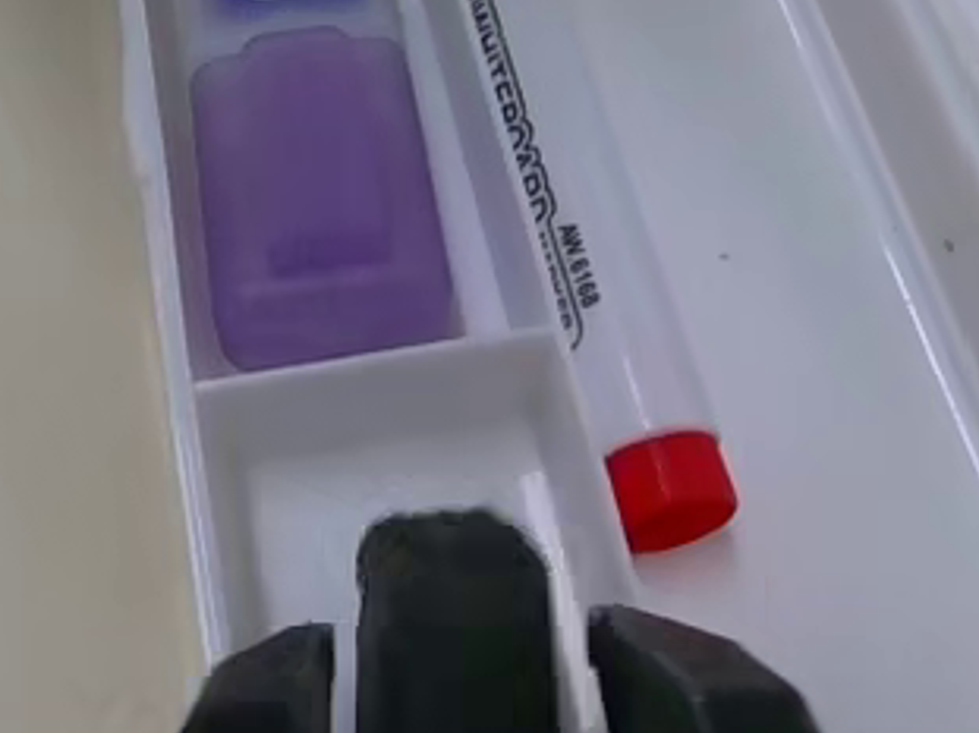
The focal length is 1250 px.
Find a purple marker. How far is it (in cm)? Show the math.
Position in the image: (322, 240)
Endpoints: (189, 74), (397, 39)
Apparent span = √((397 - 189)² + (74 - 39)²) = 211 px
Actual span ≈ 2.4 cm
Depth = focal length × actual span / apparent span = 1250 × 2.4 / 211 = 14.2 cm
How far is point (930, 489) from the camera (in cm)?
13.1
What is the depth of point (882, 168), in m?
0.145
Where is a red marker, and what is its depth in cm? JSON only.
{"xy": [653, 429], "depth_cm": 12.3}
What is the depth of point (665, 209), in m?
0.145
